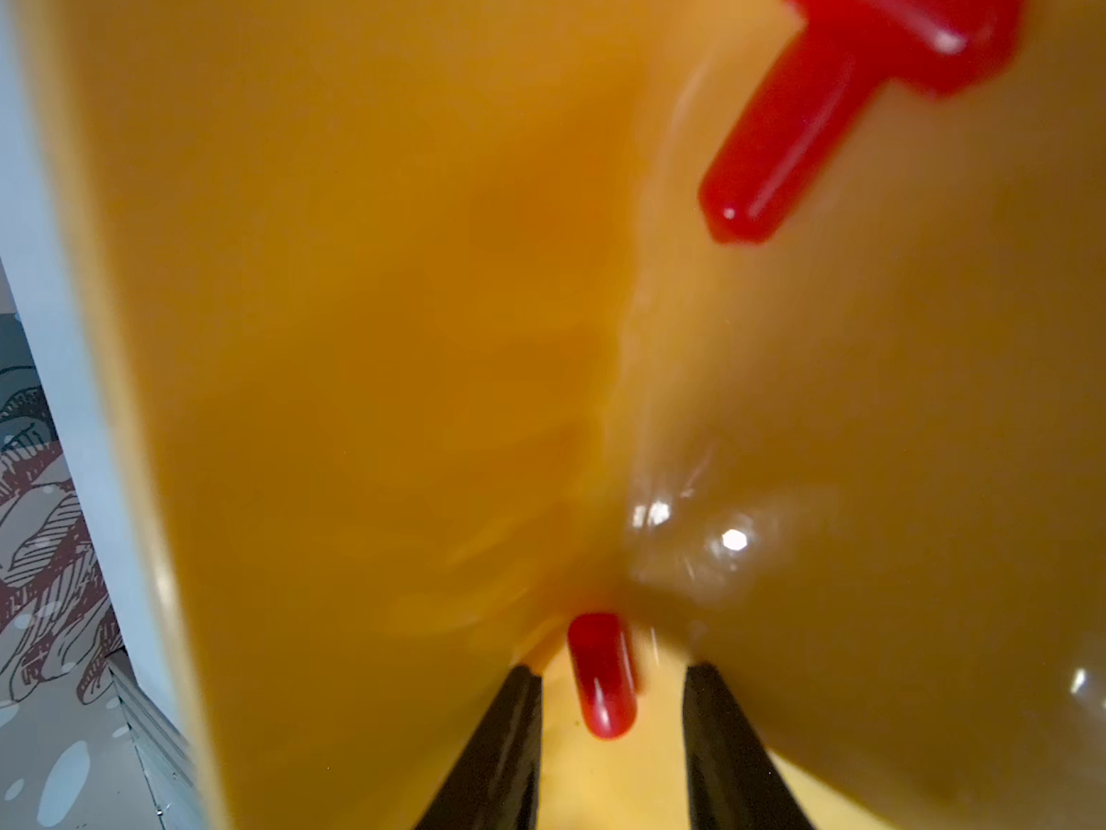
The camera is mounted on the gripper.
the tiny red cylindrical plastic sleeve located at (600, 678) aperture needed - 1.3 cm
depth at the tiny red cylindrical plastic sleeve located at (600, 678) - 9.9 cm
